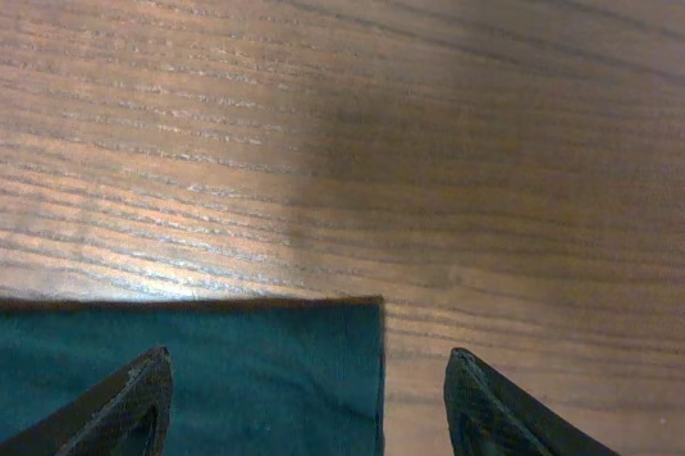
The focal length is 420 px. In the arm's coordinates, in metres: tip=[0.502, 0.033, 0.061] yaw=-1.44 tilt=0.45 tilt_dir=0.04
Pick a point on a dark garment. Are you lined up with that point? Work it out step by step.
Dark garment: pixel (278, 365)
Where the gripper would land: (300, 320)
Offset right in the picture ≈ -0.009 m
Offset up in the picture ≈ -0.018 m
Picture right, in the arm's axes = (cos(yaw), sin(yaw)) = (cos(-1.44), sin(-1.44)) = (0.130, -0.991)
Picture up, in the arm's axes = (-sin(yaw), cos(yaw)) = (0.991, 0.130)
Move = offset right × picture right + offset up × picture up = -0.009 × (0.130, -0.991) + (-0.018) × (0.991, 0.130) = (-0.019, 0.007) m
New position = tip + move = (0.502, 0.033) + (-0.019, 0.007) = (0.483, 0.040) m
Distance to move = √((-0.019)² + 0.007²) = 0.02025 m
Lined up (within 0.02 m)? 0.02025 ≥ 0.02, so no
